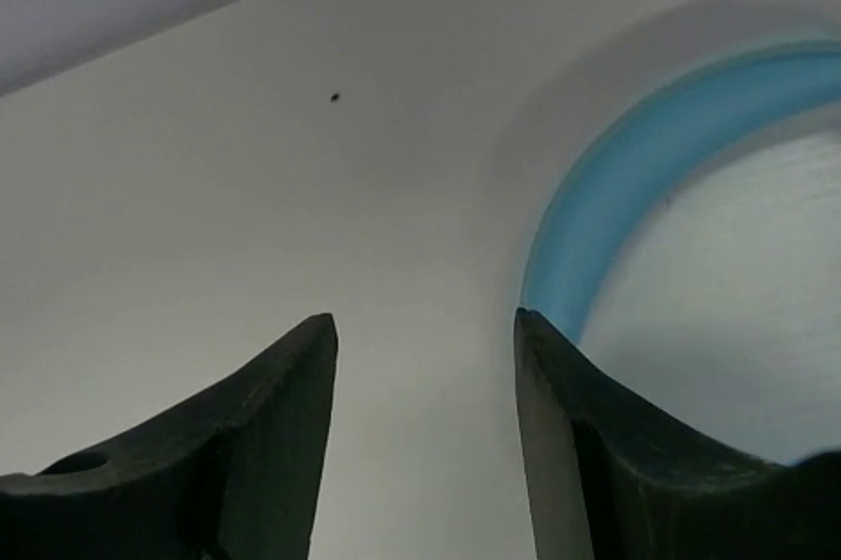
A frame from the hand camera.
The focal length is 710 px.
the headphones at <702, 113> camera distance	23.0cm
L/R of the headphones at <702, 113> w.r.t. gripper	right
